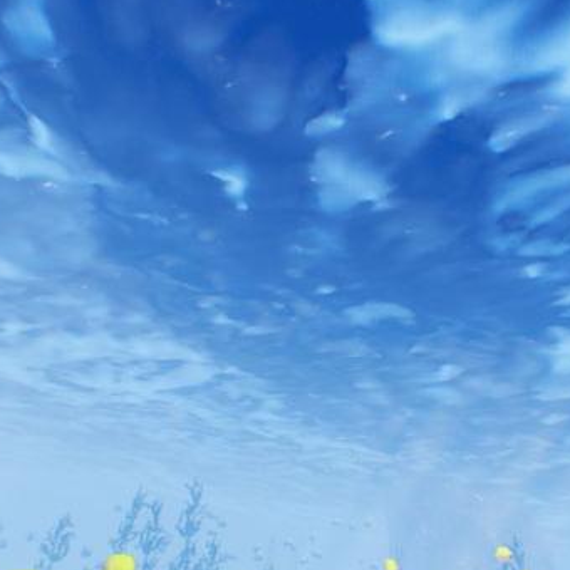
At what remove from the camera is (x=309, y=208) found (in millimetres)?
12413

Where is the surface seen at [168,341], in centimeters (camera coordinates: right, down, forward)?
(-432, 226, 2050)

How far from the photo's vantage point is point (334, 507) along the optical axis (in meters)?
50.4

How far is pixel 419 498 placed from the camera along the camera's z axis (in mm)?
33694

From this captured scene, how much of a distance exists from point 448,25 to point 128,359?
18603mm

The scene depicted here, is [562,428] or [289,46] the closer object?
[289,46]

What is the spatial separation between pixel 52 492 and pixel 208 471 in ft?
150

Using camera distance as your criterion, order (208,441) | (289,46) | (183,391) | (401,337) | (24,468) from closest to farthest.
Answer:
1. (289,46)
2. (401,337)
3. (183,391)
4. (208,441)
5. (24,468)

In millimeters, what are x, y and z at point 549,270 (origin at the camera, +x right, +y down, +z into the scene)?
(6409, -281, 12685)

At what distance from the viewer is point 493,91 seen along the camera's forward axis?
9.03 meters

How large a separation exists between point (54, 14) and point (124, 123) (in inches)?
85.3

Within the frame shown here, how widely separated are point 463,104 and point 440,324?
25.9ft

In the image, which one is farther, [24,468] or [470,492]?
[24,468]

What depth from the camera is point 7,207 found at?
1459cm

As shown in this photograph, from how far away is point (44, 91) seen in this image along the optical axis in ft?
36.0

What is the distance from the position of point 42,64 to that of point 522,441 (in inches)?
925

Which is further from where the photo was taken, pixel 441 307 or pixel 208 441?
pixel 208 441

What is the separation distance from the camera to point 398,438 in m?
26.7

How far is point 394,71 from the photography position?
9.10m

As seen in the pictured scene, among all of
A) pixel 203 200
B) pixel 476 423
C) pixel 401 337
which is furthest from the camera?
pixel 476 423

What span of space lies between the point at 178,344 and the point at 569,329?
1352 centimetres

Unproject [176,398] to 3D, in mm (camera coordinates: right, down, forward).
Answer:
(-5322, 5821, 26734)

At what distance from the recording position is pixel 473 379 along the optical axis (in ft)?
61.8
